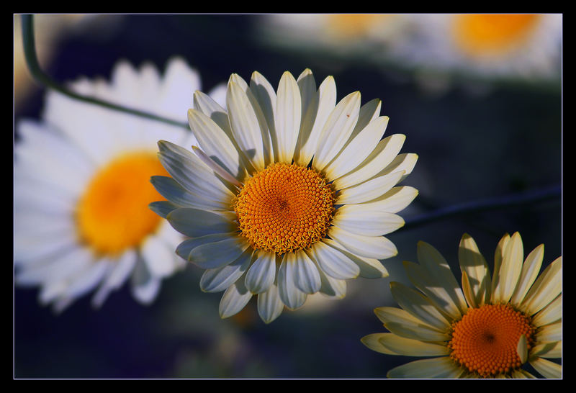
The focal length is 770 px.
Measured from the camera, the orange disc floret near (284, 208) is 10.9 centimeters away.
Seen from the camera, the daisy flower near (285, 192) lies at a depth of 11.0 centimeters.
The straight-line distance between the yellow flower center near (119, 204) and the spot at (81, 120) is 1.8 centimeters.
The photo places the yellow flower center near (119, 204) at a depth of 13.5 centimeters.
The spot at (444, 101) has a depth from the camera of 16.7 centimeters.
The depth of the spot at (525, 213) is 13.4 centimeters.
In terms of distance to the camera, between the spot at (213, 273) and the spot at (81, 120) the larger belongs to the spot at (81, 120).
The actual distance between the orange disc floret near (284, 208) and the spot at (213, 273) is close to 1.4 centimeters.
